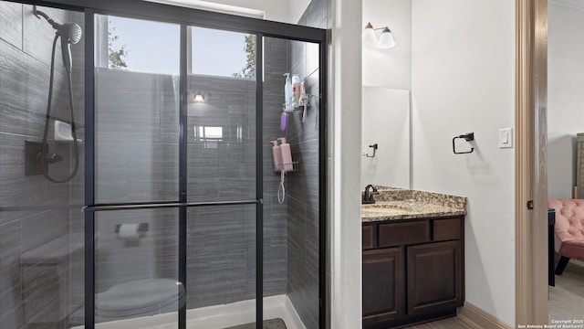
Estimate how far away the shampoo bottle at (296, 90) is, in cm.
202.3
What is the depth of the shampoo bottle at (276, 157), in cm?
227.5
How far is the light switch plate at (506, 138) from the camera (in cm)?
186.7
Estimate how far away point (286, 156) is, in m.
2.195
